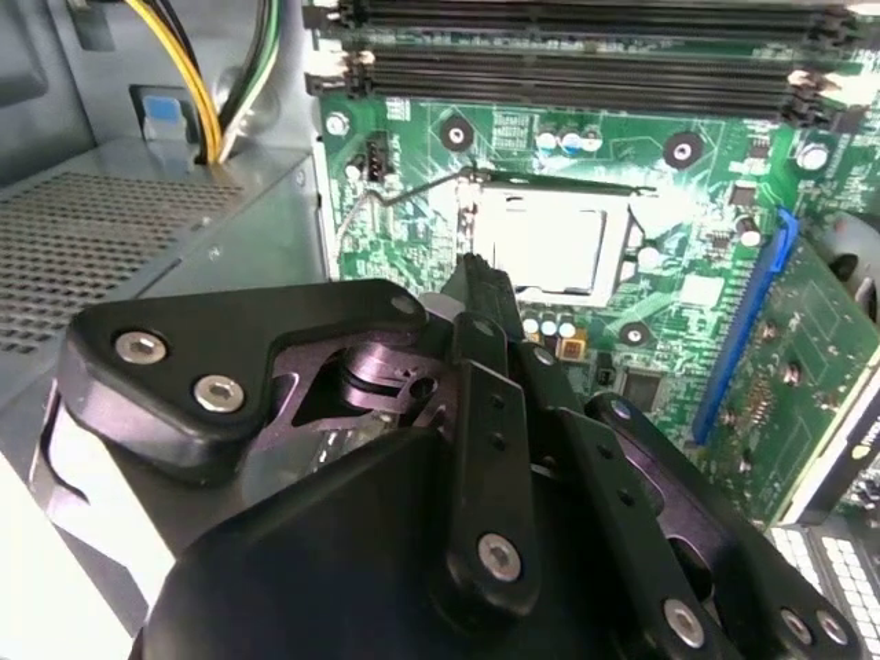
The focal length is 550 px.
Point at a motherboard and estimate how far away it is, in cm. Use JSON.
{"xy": [465, 138], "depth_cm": 18.9}
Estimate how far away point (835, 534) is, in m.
0.25
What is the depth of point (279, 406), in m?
0.10
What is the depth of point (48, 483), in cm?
8.0
